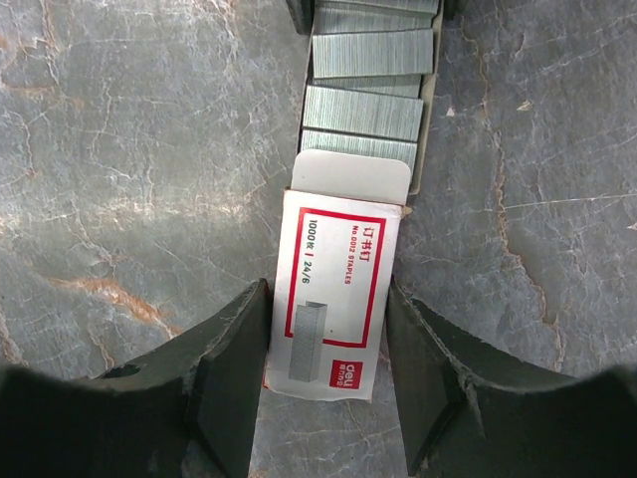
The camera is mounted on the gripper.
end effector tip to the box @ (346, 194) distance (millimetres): 36
